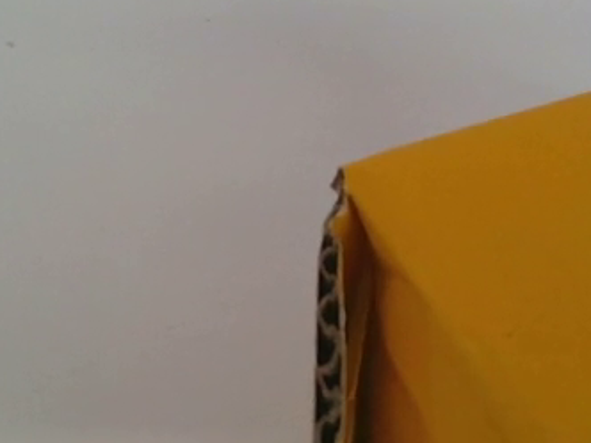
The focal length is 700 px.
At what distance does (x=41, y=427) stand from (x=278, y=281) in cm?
9.3

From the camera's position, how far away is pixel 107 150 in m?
0.266

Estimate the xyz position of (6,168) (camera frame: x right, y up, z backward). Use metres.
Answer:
(-0.101, 0.018, -0.253)

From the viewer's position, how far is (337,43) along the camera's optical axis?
1.044 feet

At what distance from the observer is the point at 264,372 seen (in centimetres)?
23.8

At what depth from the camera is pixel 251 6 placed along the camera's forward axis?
0.316 m

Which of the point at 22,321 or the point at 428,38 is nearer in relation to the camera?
the point at 22,321

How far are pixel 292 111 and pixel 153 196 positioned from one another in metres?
0.071

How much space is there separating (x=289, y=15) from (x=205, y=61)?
4.9 centimetres

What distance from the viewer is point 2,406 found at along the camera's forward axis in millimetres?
215

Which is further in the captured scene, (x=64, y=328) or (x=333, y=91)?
(x=333, y=91)

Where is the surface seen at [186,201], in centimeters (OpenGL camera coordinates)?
(-4.0, 0.7, -26.3)

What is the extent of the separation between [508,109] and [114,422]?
22.0cm

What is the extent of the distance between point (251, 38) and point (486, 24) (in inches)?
4.79

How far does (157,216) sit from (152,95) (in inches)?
2.11

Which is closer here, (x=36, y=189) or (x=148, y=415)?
(x=148, y=415)

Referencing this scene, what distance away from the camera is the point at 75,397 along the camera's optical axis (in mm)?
221

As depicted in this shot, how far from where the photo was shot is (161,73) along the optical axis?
0.288 metres

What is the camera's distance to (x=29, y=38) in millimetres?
281

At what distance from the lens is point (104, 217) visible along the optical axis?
0.253 meters

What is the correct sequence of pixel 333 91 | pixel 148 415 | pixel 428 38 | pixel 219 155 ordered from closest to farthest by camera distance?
pixel 148 415 → pixel 219 155 → pixel 333 91 → pixel 428 38

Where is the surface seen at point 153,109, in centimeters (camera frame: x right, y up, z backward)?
(-5.4, 4.3, -27.9)

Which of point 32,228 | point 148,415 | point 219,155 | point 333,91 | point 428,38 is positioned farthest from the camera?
point 428,38
